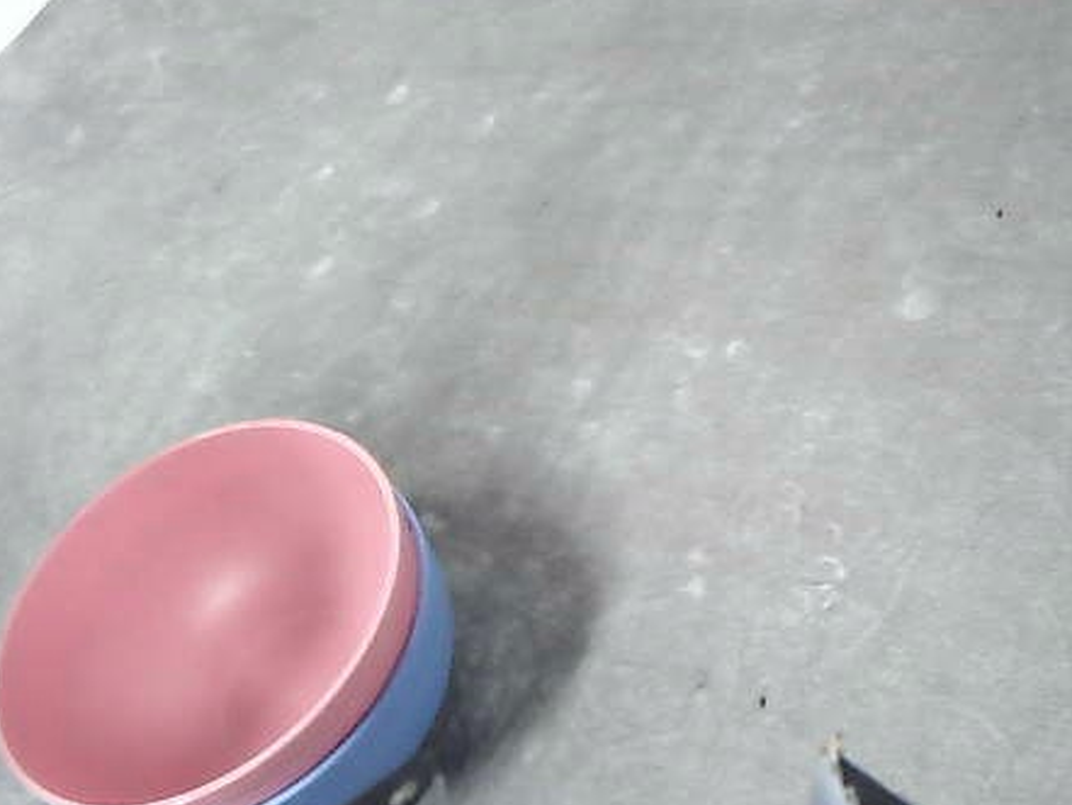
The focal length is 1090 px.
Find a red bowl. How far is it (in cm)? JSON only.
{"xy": [207, 631], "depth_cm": 42.8}
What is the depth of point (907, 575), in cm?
38.7
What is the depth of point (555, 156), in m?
0.573
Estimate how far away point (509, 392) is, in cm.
49.5
